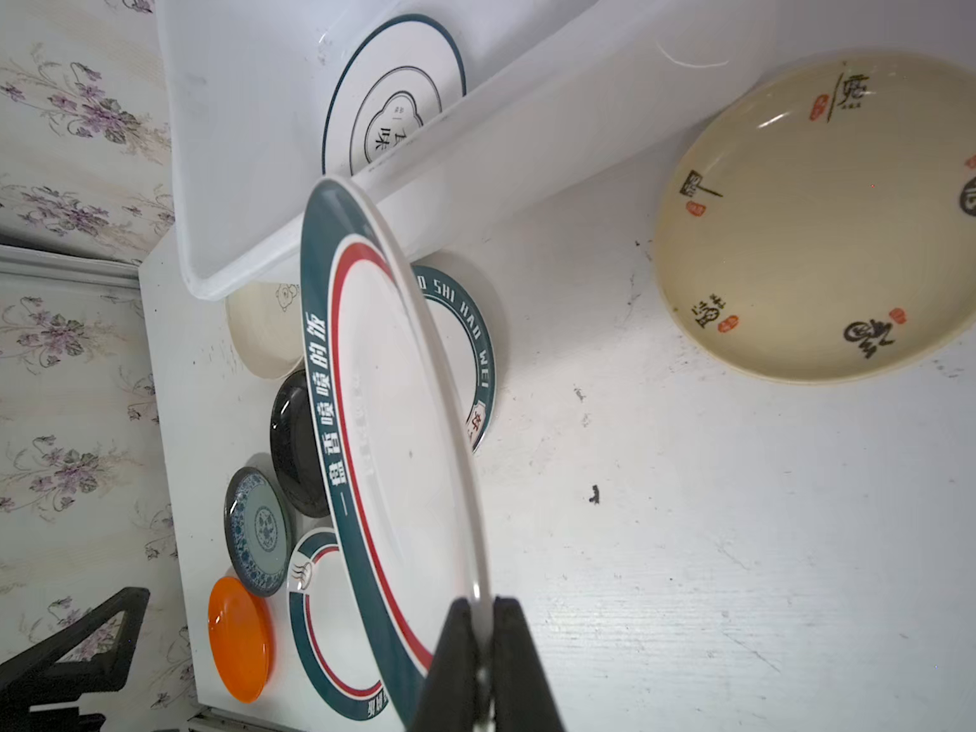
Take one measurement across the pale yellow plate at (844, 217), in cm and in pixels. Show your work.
Actual span ≈ 15.0 cm
Opposite edges: (781, 72), (913, 358)
Span in pixels = √((913 − 781)² + (358 − 72)²) = 315 px
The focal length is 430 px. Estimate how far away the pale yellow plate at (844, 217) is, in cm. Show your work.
Distance = focal length × actual span / span in pixels = 430 × 15.0 / 315 = 20.5 cm
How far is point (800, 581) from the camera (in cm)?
23.6
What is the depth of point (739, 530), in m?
0.252
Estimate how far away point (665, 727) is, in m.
0.278
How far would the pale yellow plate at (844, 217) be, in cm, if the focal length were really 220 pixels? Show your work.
Distance = focal length × actual span / span in pixels = 220 × 15.0 / 315 = 10.5 cm
